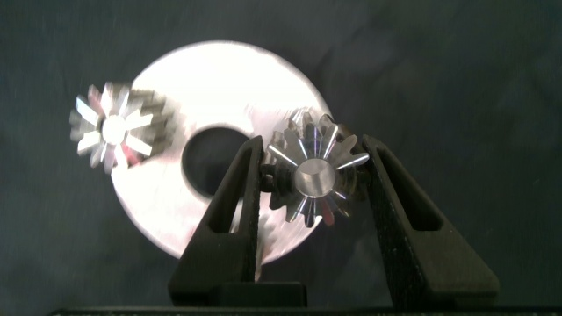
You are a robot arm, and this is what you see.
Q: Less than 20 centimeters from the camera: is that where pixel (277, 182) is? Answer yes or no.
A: Yes
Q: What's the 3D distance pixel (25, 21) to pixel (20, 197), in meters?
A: Close to 0.108 meters.
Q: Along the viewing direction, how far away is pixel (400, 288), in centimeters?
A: Roughly 7.8 centimeters from the viewpoint.
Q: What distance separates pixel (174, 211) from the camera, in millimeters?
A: The camera is 176 millimeters from pixel (174, 211).
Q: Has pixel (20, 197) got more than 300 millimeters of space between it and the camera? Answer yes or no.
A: No
